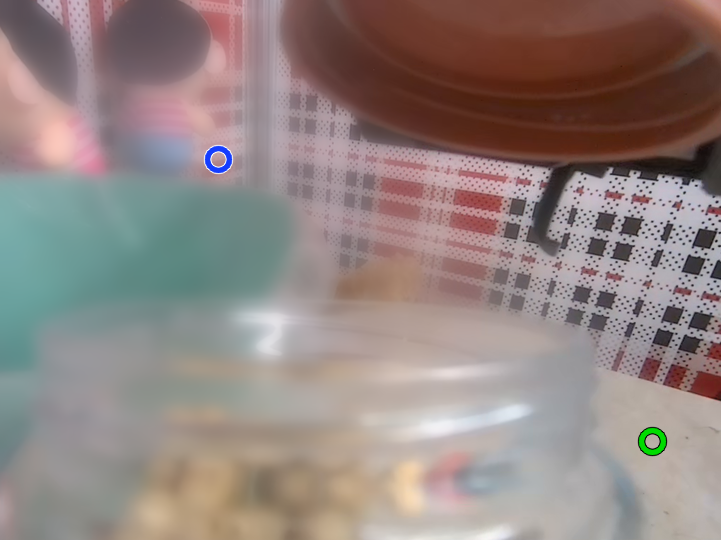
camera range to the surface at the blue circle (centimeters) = 75.9
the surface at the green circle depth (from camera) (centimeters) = 54.6
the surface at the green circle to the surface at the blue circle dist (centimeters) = 67.4
